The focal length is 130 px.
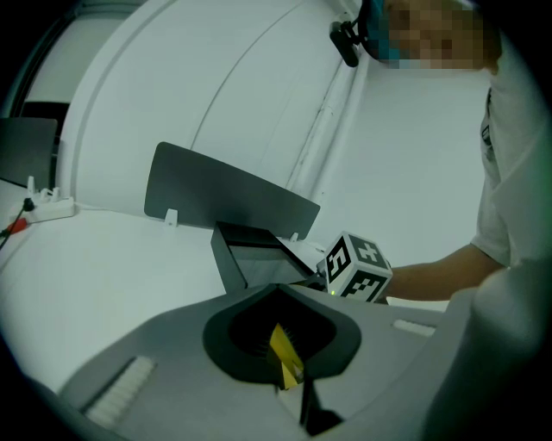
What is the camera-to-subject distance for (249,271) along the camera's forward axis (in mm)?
256

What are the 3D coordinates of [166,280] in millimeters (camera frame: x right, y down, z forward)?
(-215, 119, 197)

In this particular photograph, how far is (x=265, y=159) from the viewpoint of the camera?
601mm

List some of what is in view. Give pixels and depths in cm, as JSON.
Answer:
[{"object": "dark partition", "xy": [227, 193], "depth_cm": 44.3}]

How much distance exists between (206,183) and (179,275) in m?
0.29

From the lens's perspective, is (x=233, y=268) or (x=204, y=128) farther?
(x=204, y=128)

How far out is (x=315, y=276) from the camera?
0.24 meters

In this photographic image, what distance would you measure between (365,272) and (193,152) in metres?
0.48

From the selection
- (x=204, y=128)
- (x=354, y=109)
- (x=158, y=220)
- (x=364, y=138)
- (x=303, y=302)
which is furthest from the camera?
(x=364, y=138)

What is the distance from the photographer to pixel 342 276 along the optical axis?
0.454ft

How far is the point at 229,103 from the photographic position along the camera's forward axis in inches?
16.08

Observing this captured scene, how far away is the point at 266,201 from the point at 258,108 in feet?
1.42

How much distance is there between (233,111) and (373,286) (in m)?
0.68

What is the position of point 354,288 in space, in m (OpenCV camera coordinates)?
(0.093, 0.083, 0.132)

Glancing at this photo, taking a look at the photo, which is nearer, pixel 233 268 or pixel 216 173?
pixel 233 268

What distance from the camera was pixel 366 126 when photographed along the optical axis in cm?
78.6

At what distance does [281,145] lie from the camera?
617mm

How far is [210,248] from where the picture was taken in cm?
36.7
